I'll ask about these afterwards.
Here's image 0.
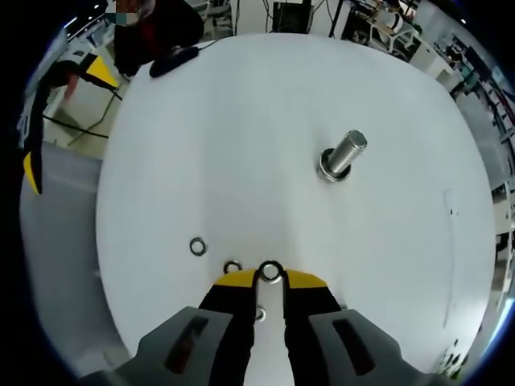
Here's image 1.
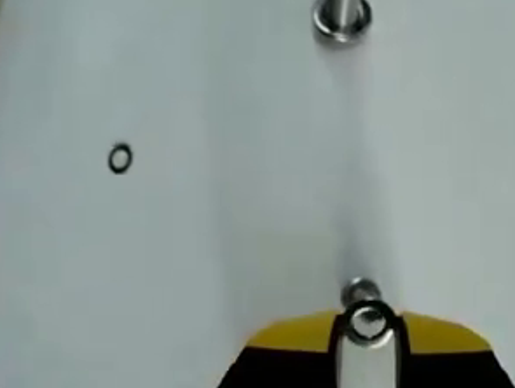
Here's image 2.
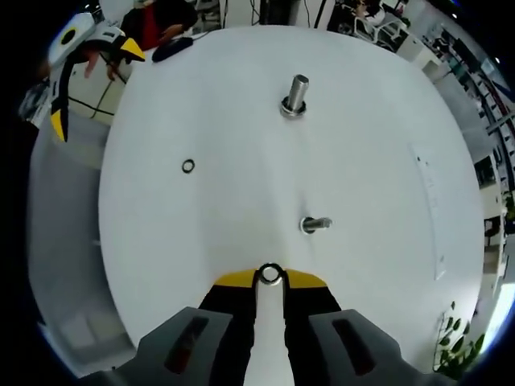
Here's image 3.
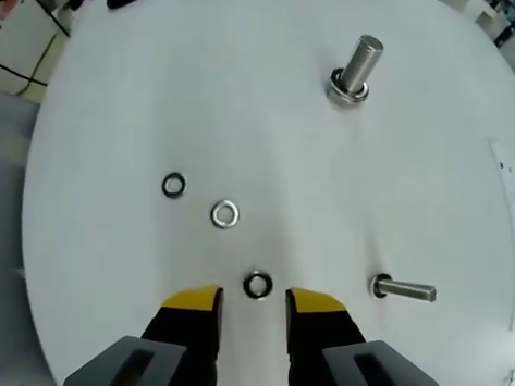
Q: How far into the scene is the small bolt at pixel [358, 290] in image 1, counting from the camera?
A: ~184 mm
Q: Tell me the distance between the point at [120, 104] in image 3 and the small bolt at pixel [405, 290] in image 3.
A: ~260 mm
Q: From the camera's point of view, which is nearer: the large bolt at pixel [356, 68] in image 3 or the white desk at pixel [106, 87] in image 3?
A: the large bolt
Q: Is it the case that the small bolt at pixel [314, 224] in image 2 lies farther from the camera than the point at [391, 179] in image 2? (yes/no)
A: no
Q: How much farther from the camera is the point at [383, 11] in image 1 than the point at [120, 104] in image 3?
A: 40 mm
